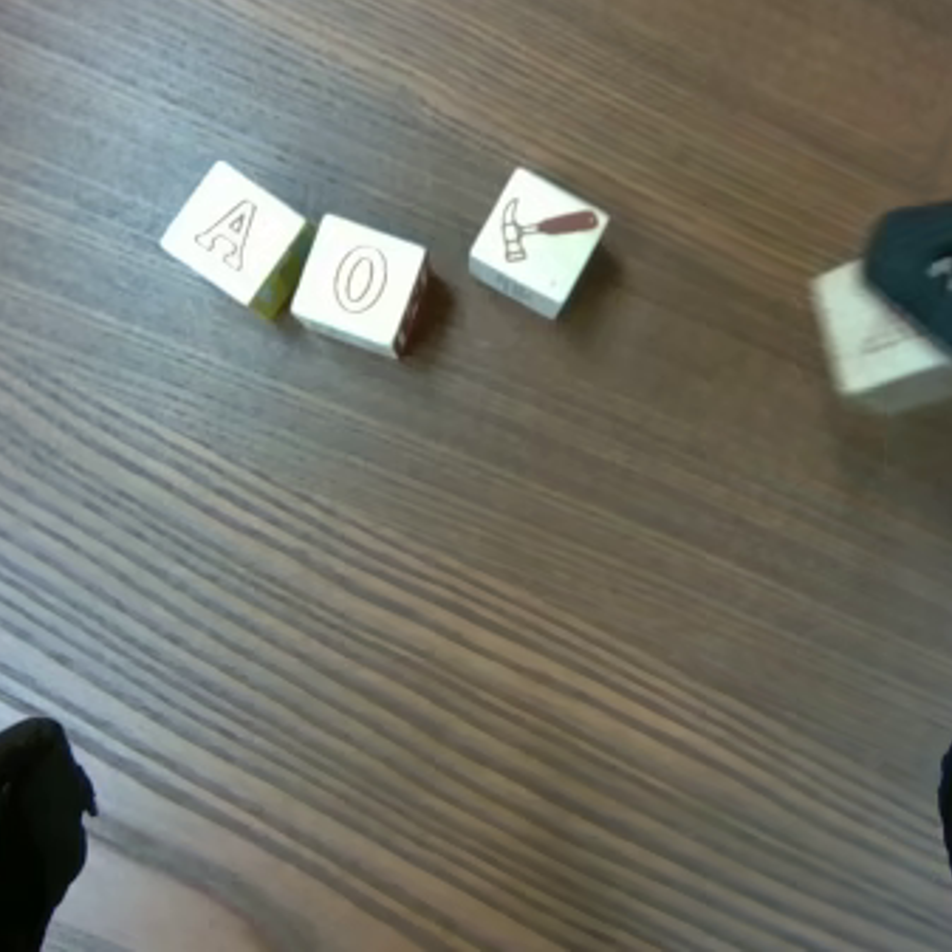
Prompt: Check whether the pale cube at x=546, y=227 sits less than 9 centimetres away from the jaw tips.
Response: no

